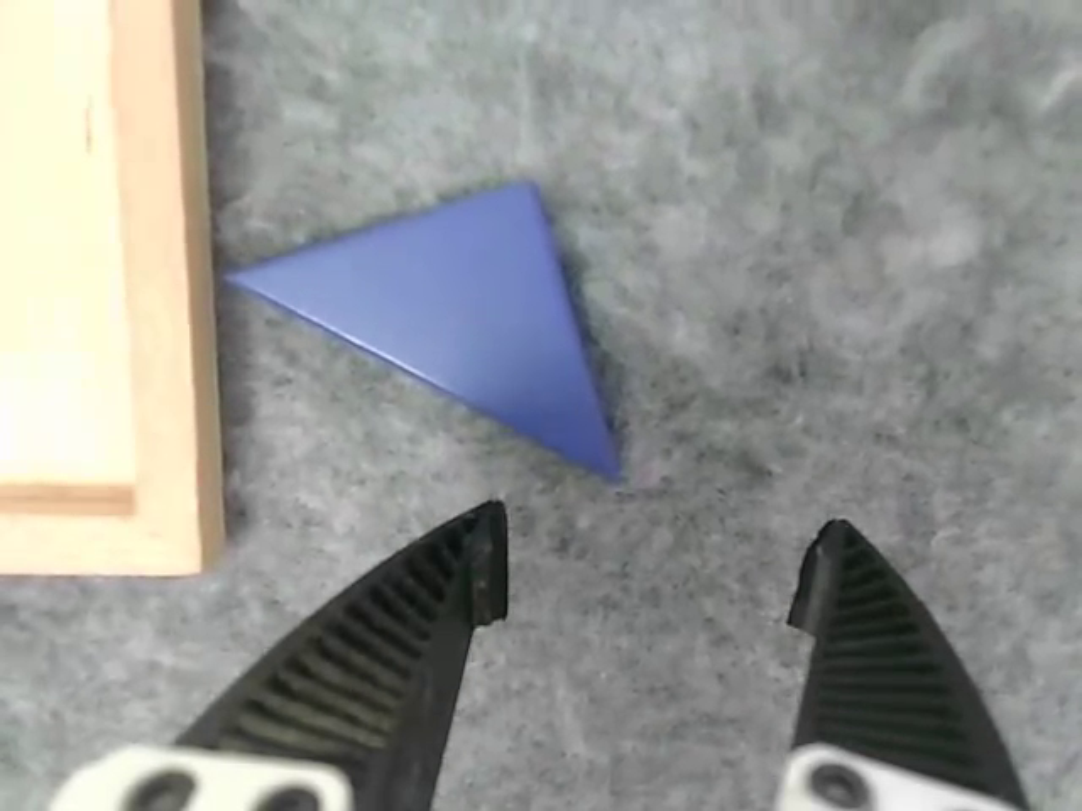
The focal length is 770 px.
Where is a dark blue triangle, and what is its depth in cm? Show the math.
Pixel: (447, 330)
Opposite edges: (421, 379), (523, 183)
Size in the image = √((523 - 421)² + (379 - 183)²) = 221 px
Physical size ≈ 3.4 cm
Distance from the camera = focal length × physical size / size in the image = 770 × 3.4 / 221 = 11.8 cm
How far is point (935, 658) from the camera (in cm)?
9.7
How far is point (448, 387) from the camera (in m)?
0.120
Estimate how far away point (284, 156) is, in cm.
12.1
